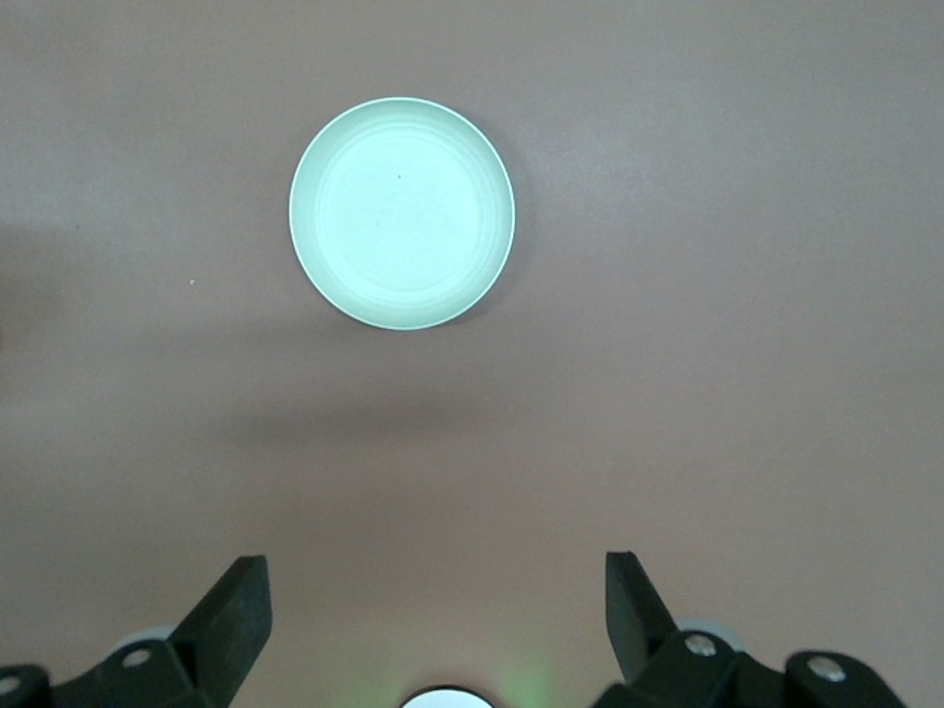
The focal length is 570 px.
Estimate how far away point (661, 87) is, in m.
0.55
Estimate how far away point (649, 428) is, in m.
0.63
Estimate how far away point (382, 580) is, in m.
0.68
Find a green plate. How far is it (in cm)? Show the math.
Pixel: (403, 211)
Edges: (401, 98), (401, 329)
Apparent size = 329 − 98 = 231 px
True size ≈ 22.7 cm
Depth = focal length × true size ÷ apparent size = 570 × 22.7 ÷ 231 = 56.0 cm
